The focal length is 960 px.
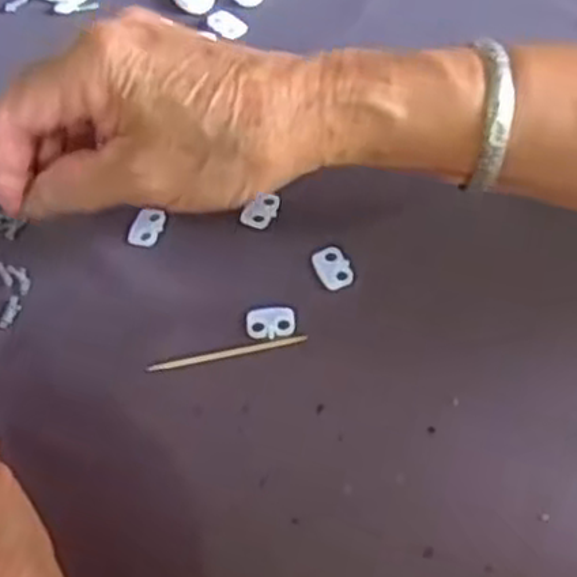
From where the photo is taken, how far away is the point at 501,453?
0.342m

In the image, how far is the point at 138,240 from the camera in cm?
39.6

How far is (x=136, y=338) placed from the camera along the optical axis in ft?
1.231

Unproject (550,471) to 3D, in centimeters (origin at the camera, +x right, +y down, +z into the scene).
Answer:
(9.3, 6.5, 33.8)

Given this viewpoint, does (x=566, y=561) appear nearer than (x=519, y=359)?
Yes

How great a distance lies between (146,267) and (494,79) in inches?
6.15

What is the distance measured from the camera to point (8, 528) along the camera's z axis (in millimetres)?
273

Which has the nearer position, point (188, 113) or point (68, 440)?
point (188, 113)

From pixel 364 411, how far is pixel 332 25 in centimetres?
20.9

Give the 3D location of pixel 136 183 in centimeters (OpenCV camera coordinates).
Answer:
(-5.3, -3.7, 33.4)

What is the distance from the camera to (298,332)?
372mm

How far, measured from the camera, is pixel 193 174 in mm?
332

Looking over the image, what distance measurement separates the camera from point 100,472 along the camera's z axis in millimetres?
345

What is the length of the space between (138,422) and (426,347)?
0.371 feet

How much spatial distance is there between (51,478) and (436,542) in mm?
140

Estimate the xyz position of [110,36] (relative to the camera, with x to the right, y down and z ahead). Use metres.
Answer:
(-0.060, -0.084, 0.323)

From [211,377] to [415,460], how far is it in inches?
3.27

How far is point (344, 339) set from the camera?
0.370 meters

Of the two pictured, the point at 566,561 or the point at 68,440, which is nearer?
the point at 566,561

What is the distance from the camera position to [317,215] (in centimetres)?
39.4

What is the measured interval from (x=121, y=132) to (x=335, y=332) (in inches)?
4.38
